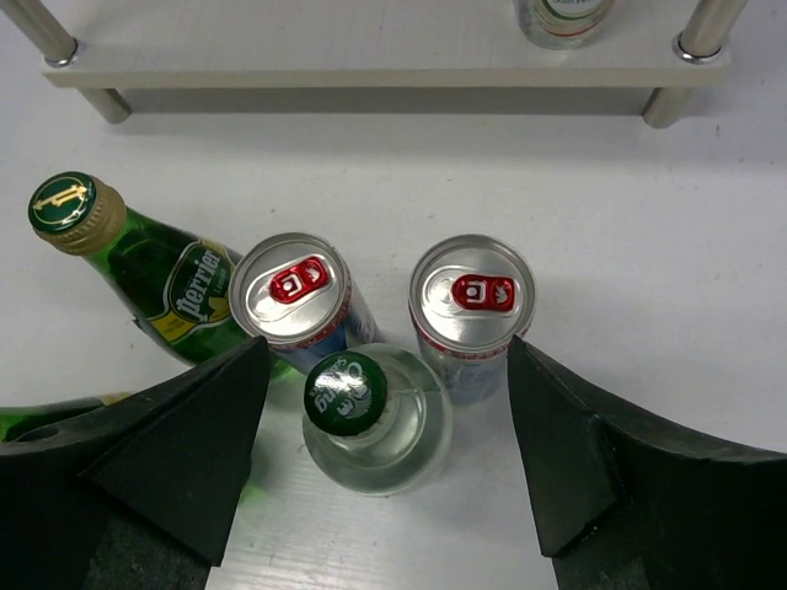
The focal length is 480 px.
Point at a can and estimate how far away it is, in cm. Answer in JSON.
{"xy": [471, 285], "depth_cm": 19.6}
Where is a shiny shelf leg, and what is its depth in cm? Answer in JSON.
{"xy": [701, 42], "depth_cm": 29.7}
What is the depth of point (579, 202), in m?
0.35
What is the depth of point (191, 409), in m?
0.10
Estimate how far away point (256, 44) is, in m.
0.35
